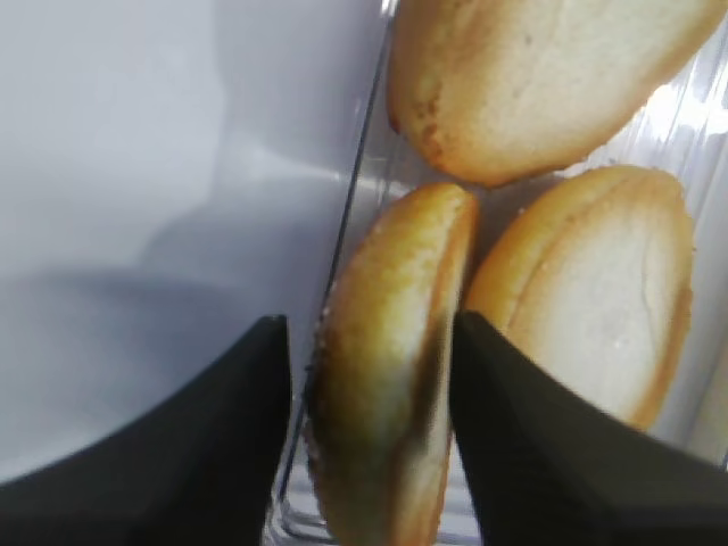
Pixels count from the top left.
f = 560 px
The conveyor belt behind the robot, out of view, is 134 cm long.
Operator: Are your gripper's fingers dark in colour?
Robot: Yes, the fingers are dark.
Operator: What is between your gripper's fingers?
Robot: A golden-brown piece of bread is between the fingers.
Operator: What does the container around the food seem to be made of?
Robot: Clear plastic or shiny metal
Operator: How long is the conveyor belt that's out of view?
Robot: 134 cm
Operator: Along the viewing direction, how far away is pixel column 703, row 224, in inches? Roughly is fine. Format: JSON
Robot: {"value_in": 8}
